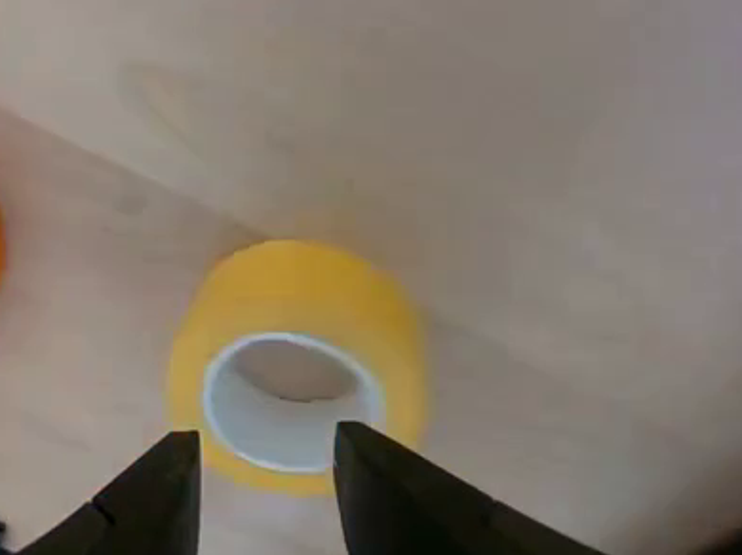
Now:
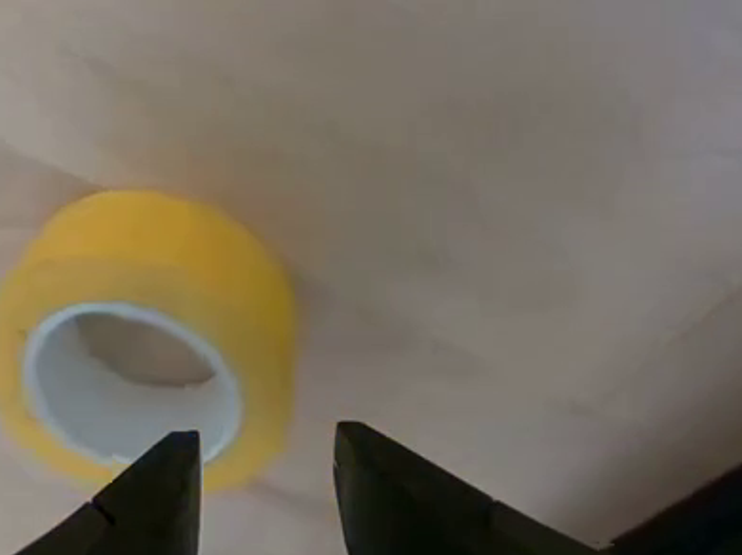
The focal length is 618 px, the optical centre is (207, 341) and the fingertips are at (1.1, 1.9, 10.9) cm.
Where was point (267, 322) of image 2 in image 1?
[403, 348]
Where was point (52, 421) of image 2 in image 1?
[220, 433]
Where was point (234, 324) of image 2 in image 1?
[378, 349]
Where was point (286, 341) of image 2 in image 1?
[419, 364]
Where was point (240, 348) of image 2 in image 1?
[384, 371]
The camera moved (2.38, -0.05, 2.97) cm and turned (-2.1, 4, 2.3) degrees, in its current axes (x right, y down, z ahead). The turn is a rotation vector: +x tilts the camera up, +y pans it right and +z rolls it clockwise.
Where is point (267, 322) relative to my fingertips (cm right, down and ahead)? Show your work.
In image 1: (403, 348)
Lens distortion: small
Corrected for the turn = (403, 348) rotated by (2.1, -4, -2.3) degrees = (356, 319)
Parallax in x = 356 − 267 = 89 px
Pixels from centre = 356 − 207 = 149 px
Depth = (focal length × move right − pixels from centre × move ahead) ÷ parallax = (618 × 2.38 − 149 × 2.97) ÷ 89 = (1470.84 − 442.53) ÷ 89 = 1028.31 ÷ 89 = 11.6 cm
Right of the camera = (x − centre x) × depth ÷ focal length = (267 − 207) × 11.6 ÷ 618 = 1.1 cm
Down from the camera = (y − centre y) × depth ÷ focal length = (322 − 341) × 11.6 ÷ 618 = -0.4 cm
From the fingertips = (right, down, depth) − fingertips = (1.1, -0.4, 11.6) − (1.1, 1.9, 10.9) = (0.0, -2.3, 0.7) cm
Would closing now pinch that exact spot? no
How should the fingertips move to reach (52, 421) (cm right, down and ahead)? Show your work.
In image 1: (220, 433)
Lens distortion: small
Corrected for the turn = (220, 433) rotated by (2.1, -4, -2.3) degrees = (180, 410)
Parallax in x = 180 − 52 = 128 px
Pixels from centre = 180 − 207 = -27 px
Depth = (focal length × move right − pixels from centre × move ahead) ÷ parallax = (618 × 2.38 − (-27) × 2.97) ÷ 128 = (1470.84 − (-80.19)) ÷ 128 = 1551.03 ÷ 128 = 12.1 cm
Right of the camera = (x − centre x) × depth ÷ focal length = (52 − 207) × 12.1 ÷ 618 = -3.0 cm
Down from the camera = (y − centre y) × depth ÷ focal length = (421 − 341) × 12.1 ÷ 618 = 1.6 cm
From the fingertips = (right, down, depth) − fingertips = (-3.0, 1.6, 12.1) − (1.1, 1.9, 10.9) = (-4.1, -0.3, 1.2) cm
Would closing now pinch that exact spot? maybe
